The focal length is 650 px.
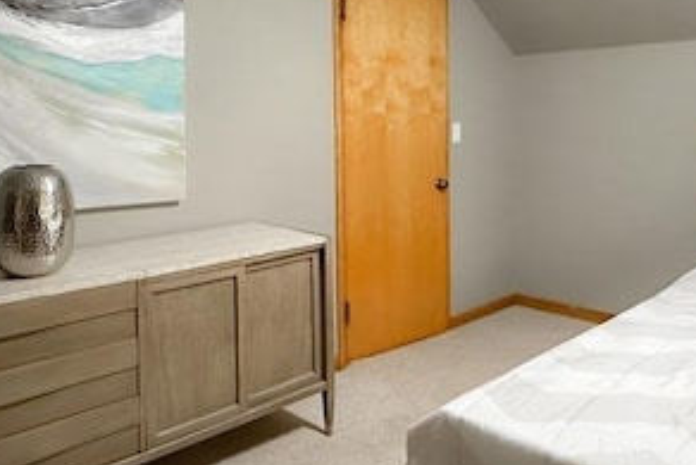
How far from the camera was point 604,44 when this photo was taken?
3644 mm

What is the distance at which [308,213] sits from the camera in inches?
125

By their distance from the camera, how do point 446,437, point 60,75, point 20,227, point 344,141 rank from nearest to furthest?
1. point 446,437
2. point 20,227
3. point 60,75
4. point 344,141

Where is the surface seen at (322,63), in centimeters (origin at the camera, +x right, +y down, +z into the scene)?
(-11, -84, 311)

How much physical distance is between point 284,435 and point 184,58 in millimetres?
1578

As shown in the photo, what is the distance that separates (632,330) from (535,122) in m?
2.37

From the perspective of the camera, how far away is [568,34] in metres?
3.70

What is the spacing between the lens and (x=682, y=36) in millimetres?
3312

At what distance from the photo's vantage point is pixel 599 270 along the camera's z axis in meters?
3.90

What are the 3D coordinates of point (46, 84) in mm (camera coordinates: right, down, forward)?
(-1047, -530, 2304)

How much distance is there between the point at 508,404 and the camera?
1.59 m

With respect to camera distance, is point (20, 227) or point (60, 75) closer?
point (20, 227)

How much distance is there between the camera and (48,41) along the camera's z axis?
7.51 ft

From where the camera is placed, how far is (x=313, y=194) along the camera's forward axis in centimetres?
319

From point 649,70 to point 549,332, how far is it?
1613mm

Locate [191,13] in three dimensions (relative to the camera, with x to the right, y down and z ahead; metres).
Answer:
(-0.64, -0.92, 2.66)

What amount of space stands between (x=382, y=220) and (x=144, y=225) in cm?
132

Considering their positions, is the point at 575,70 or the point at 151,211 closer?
the point at 151,211

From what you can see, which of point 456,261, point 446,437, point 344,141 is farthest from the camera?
point 456,261

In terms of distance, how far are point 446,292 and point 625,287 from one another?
3.46ft

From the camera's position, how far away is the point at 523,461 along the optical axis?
143 cm

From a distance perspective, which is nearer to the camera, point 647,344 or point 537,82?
point 647,344

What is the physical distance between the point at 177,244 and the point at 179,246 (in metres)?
0.05
